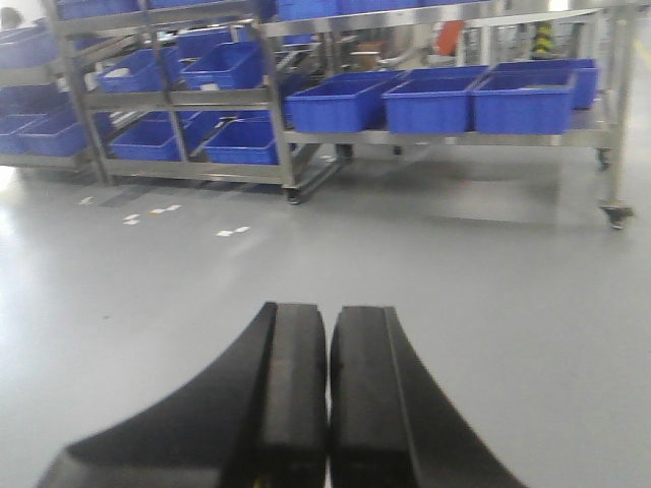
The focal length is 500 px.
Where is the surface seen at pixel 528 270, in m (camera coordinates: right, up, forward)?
(0.761, -0.175, 1.792)

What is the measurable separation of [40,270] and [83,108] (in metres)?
1.159

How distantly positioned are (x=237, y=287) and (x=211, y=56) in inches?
57.48

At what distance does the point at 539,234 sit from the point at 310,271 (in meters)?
0.923

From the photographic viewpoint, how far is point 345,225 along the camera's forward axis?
91.74 inches

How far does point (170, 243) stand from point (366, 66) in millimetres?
1702

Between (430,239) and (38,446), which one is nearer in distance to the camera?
(38,446)

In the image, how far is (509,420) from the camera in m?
1.237

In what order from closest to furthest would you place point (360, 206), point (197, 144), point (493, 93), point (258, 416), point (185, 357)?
point (258, 416) → point (185, 357) → point (493, 93) → point (360, 206) → point (197, 144)

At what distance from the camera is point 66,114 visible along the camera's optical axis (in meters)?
3.397

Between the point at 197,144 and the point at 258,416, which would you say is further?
the point at 197,144

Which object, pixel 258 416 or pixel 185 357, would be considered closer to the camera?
pixel 258 416

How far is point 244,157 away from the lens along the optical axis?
9.125 feet

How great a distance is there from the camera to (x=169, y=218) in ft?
8.789

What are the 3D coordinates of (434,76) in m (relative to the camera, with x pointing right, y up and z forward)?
(0.611, 0.732, 2.545)

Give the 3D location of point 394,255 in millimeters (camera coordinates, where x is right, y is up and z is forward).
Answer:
(323, -137, 2019)

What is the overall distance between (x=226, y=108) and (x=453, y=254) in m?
1.416

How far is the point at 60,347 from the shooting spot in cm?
178.0

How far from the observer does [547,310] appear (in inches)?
62.27

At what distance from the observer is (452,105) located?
6.814 ft

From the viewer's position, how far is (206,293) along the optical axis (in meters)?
1.950

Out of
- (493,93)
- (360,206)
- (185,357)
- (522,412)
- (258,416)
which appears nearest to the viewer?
(258,416)

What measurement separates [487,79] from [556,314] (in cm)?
118.6
